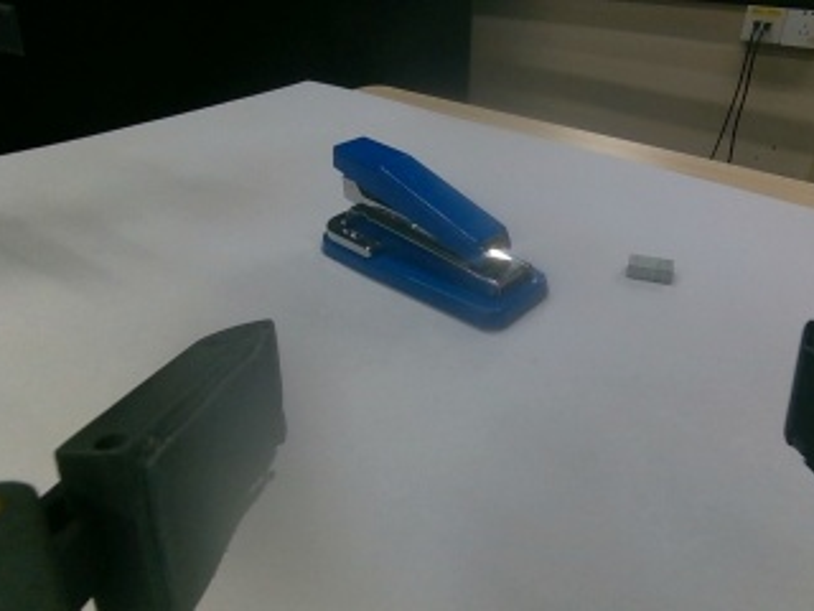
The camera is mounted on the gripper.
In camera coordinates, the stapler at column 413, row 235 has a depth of 29 cm.
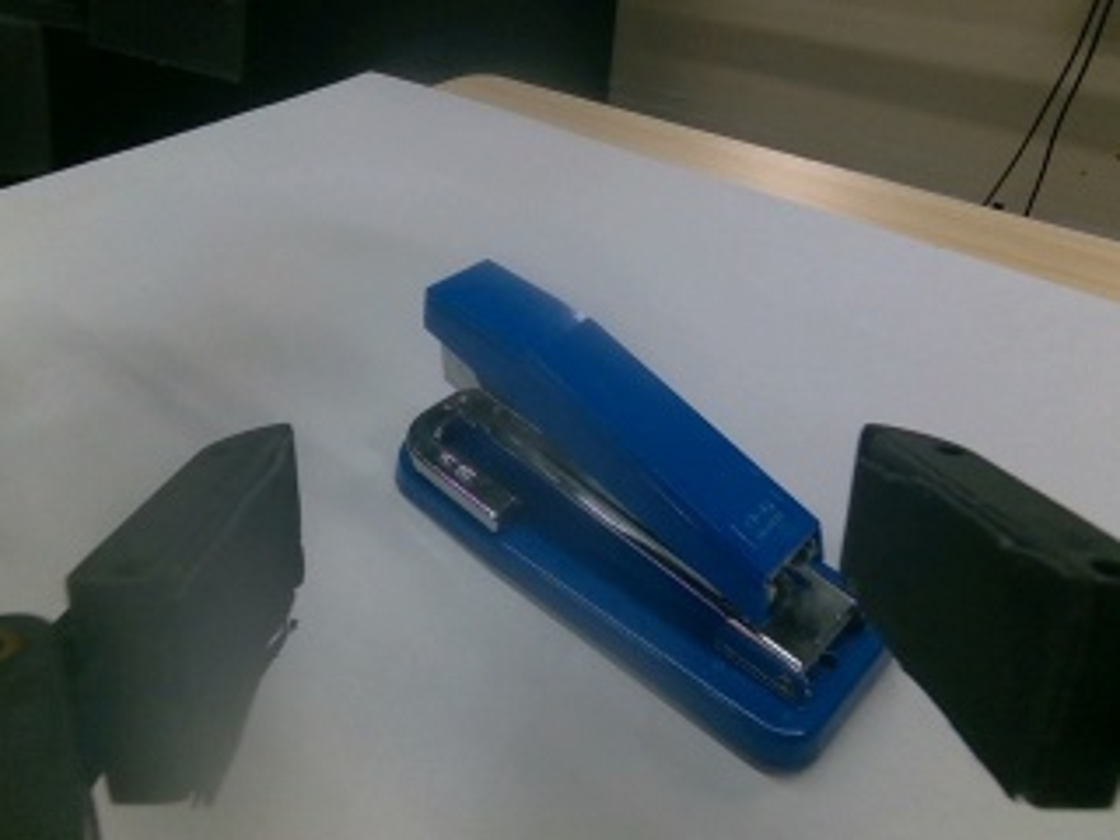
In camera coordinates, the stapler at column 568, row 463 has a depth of 19 cm.
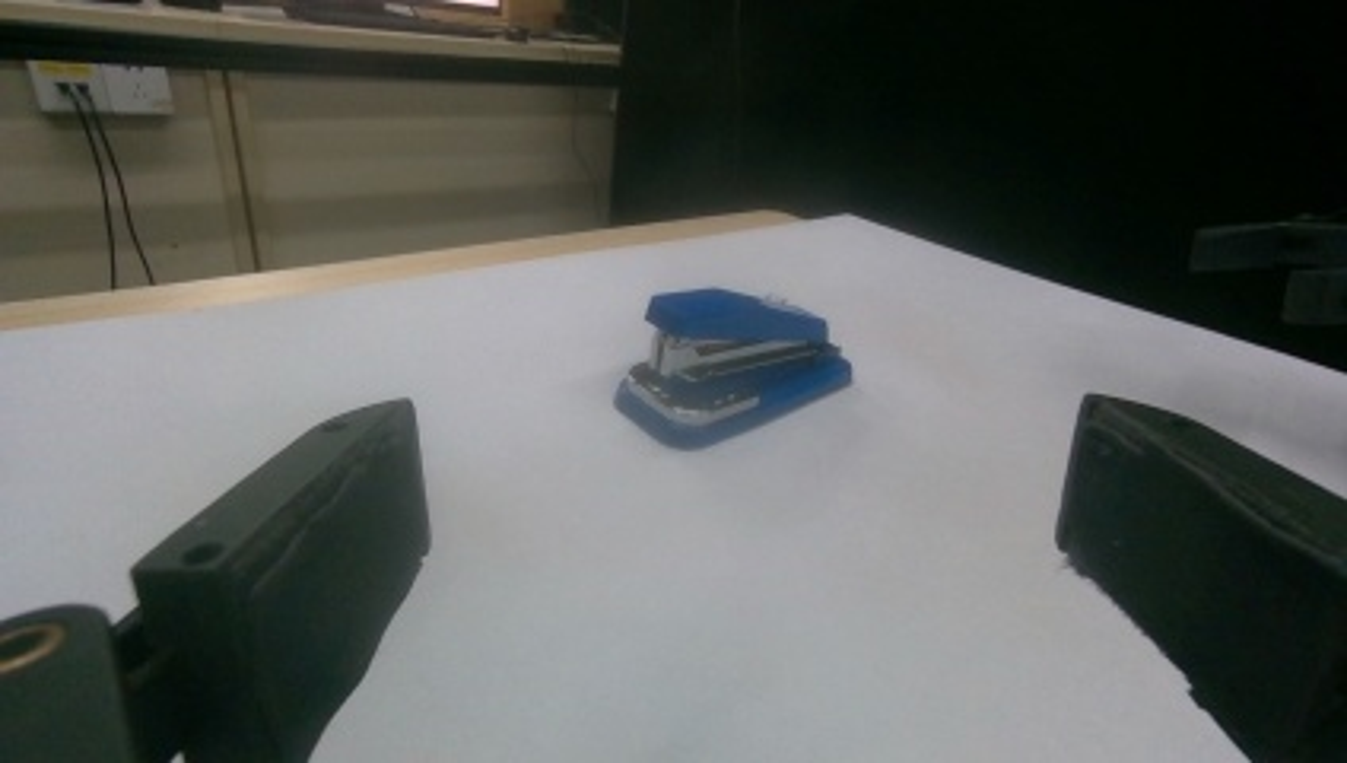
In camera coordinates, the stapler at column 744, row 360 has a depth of 33 cm.
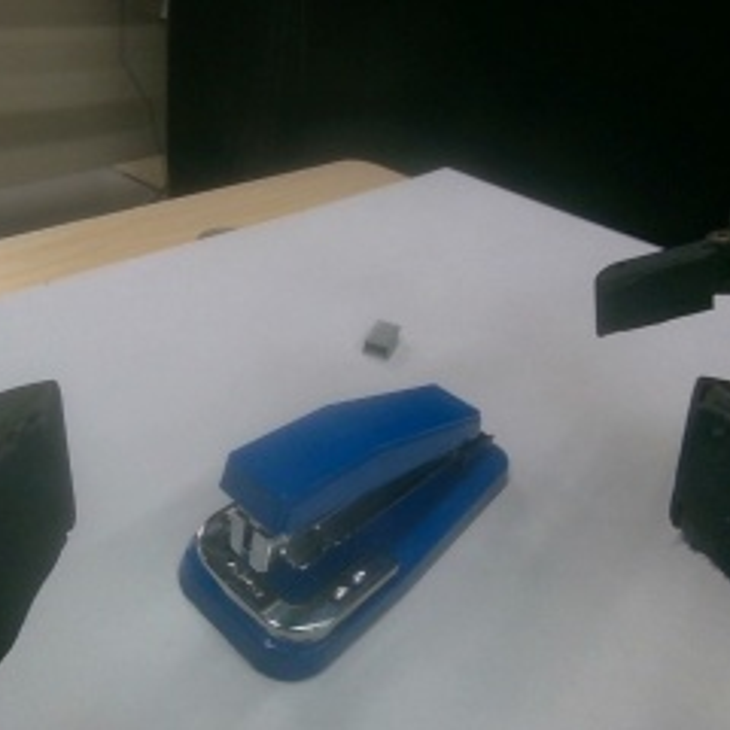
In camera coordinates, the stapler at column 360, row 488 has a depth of 19 cm.
